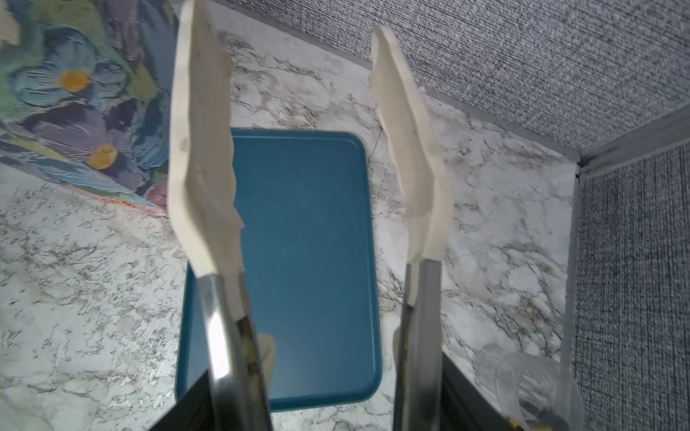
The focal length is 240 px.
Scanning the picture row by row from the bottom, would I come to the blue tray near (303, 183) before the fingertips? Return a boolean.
False
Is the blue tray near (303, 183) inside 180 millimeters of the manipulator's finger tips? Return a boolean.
False
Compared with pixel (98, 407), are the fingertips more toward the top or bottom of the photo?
Top
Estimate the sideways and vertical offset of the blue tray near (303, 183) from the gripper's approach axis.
Left by 47 millimeters, down by 57 millimeters
